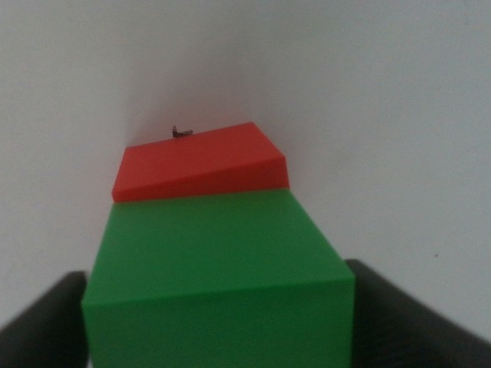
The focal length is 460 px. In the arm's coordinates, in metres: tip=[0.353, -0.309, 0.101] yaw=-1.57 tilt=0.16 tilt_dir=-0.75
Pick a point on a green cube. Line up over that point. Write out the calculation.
Green cube: at (219, 276)
Spot straight below the gripper: (223, 297)
Gap right in the picture: about -0.004 m
Gap up in the picture: about 0.018 m
Picture right, in the arm's axes = (cos(yaw), sin(yaw)) = (cos(-1.57), sin(-1.57)) = (0.001, -1.000)
Picture up, in the arm's axes = (-sin(yaw), cos(yaw)) = (1.000, 0.001)
Move = gap right * picture right + gap up * picture up = -0.004 * (0.001, -1.000) + 0.018 * (1.000, 0.001) = (0.018, 0.004) m
Goal = tip + move = (0.353, -0.309) + (0.018, 0.004) = (0.371, -0.305) m
Length of the move = sqrt(0.018^2 + 0.004^2) = 0.018 m
Lined up already (within 0.02 m)? 0.018 < 0.02, so yes
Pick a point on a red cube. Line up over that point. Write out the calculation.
Red cube: at (198, 166)
Spot straight below the gripper: (223, 297)
Gap right in the picture: about -0.003 m
Gap up in the picture: about 0.030 m
Picture right, in the arm's axes = (cos(yaw), sin(yaw)) = (cos(-1.57), sin(-1.57)) = (0.001, -1.000)
Picture up, in the arm's axes = (-sin(yaw), cos(yaw)) = (1.000, 0.001)
Move = gap right * picture right + gap up * picture up = -0.003 * (0.001, -1.000) + 0.030 * (1.000, 0.001) = (0.030, 0.003) m
Goal = tip + move = (0.353, -0.309) + (0.030, 0.003) = (0.383, -0.306) m
Length of the move = sqrt(0.030^2 + 0.003^2) = 0.030 m
Lined up already (within 0.02 m)? 0.030 >= 0.02, so no
